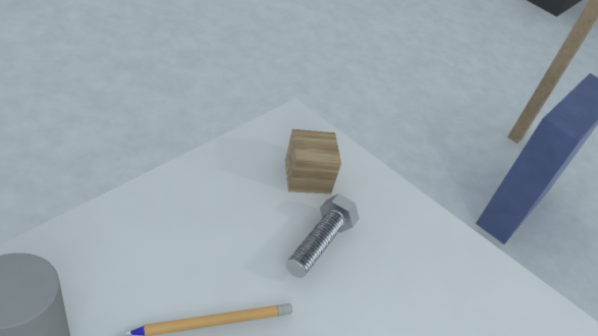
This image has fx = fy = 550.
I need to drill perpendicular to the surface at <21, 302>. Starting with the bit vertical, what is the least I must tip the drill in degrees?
0
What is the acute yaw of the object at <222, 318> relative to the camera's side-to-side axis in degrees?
14
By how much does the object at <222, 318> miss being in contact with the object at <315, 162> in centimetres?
12.8
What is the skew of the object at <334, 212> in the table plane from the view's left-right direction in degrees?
58
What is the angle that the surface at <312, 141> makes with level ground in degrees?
0
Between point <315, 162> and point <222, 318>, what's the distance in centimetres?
16.7
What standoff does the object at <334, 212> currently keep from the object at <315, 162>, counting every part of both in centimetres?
2.2
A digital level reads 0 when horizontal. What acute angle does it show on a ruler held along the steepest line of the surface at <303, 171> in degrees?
90
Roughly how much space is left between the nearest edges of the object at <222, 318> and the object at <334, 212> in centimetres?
2.5
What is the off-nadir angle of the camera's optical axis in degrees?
47
